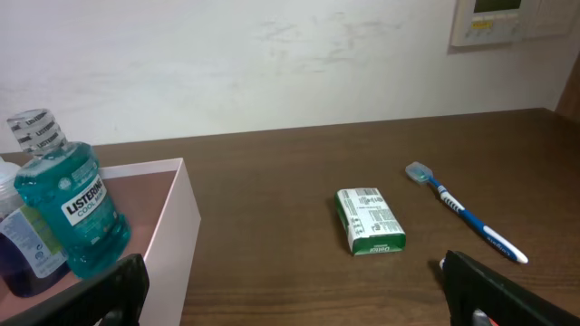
1. In this image, how far are the gripper's fingertips from the toothbrush at column 420, row 173?
14.8 in
2. Does the end effector have to travel left to line up with the bottle at column 59, row 185? (Y/N)
Y
3. What's the along-axis gap between the gripper tips and the bottle at column 59, row 185?
6.1 in
